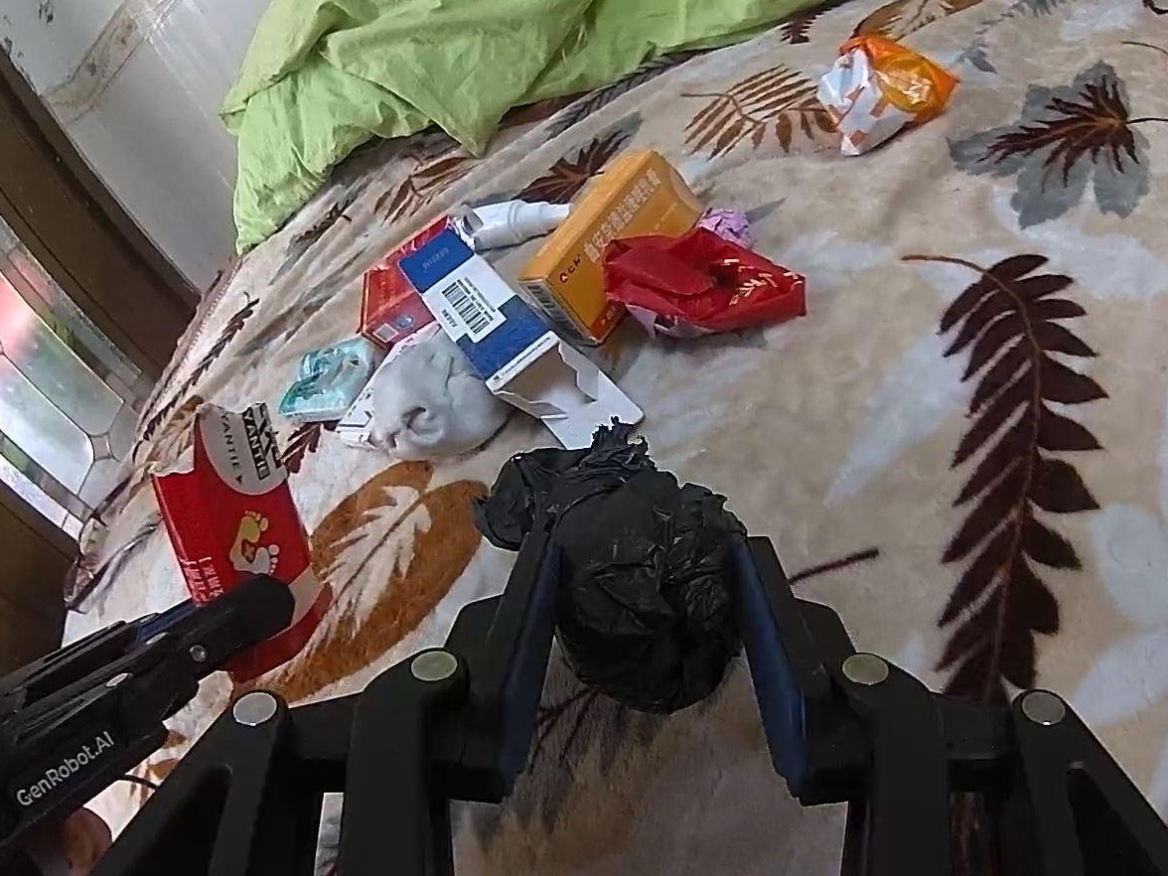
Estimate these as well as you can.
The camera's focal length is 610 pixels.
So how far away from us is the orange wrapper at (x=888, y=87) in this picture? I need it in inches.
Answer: 10.8
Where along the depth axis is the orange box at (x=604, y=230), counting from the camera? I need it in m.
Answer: 0.286
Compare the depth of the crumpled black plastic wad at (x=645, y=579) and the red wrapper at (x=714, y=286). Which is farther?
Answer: red wrapper
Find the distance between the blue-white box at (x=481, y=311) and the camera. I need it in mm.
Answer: 259
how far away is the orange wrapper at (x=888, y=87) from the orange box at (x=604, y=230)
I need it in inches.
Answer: 6.7
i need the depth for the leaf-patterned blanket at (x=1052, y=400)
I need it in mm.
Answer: 168
